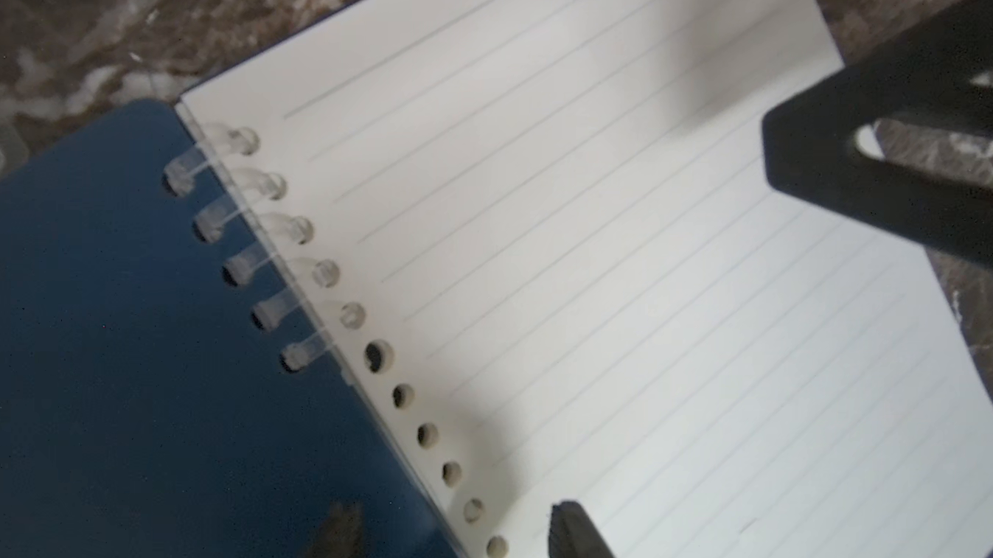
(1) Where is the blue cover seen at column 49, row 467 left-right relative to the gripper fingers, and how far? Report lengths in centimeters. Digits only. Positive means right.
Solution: -7
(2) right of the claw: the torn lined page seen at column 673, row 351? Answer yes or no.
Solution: Yes
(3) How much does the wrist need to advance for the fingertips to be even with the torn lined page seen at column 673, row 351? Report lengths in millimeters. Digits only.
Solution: 37
